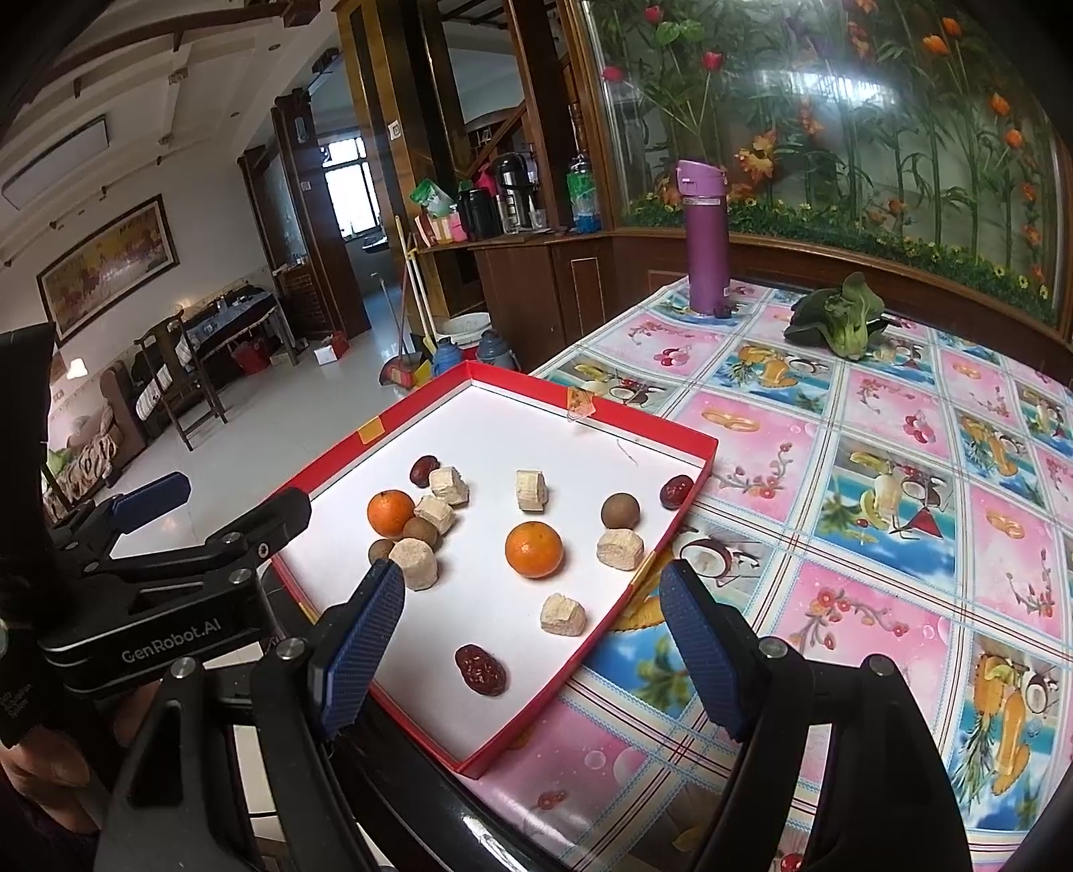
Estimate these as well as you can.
The orange at (534, 546) width (centimetres)? Leave out the unit. 3.2
What's the distance between the orange at (534, 546) and the brown round fruit at (620, 513) (centimetres)? Leave out the unit. 5.8
